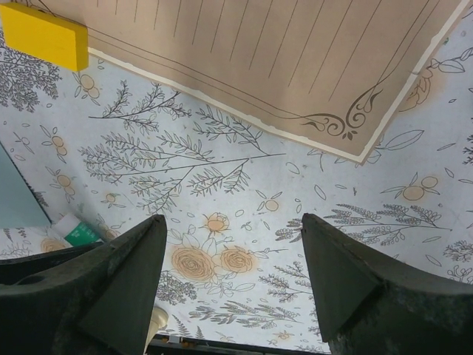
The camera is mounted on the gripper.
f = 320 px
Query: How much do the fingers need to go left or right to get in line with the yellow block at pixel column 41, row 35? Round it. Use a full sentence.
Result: The lateral offset of the yellow block at pixel column 41, row 35 from the gripper fingertips is 11 cm to the left.
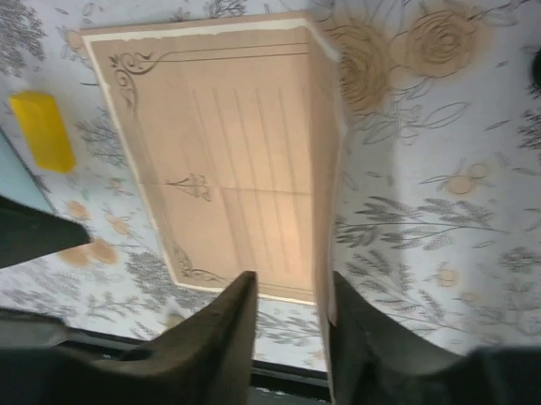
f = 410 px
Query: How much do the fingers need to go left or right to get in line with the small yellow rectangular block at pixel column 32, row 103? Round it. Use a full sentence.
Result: The lateral offset of the small yellow rectangular block at pixel column 32, row 103 from the gripper fingertips is 16 cm to the left.
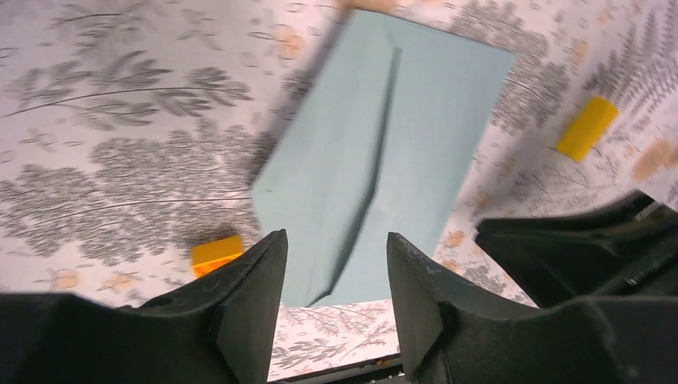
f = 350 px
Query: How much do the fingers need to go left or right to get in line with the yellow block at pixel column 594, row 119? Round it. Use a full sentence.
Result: The lateral offset of the yellow block at pixel column 594, row 119 from the gripper fingertips is 21 cm to the right.
